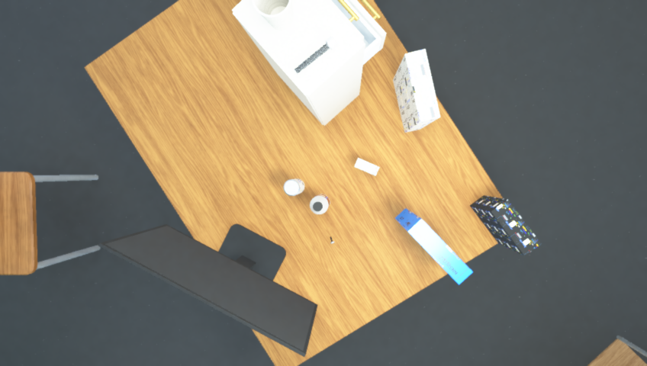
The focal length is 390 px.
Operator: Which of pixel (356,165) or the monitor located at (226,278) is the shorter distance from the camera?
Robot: The monitor located at (226,278)
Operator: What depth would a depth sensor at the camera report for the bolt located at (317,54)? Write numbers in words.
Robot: Eight hundred twelve millimetres
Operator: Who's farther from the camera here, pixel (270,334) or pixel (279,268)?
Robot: Pixel (279,268)
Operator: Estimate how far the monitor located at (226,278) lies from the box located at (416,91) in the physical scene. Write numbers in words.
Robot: Seven hundred twenty-nine millimetres
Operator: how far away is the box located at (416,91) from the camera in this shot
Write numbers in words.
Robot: One thousand forty-nine millimetres
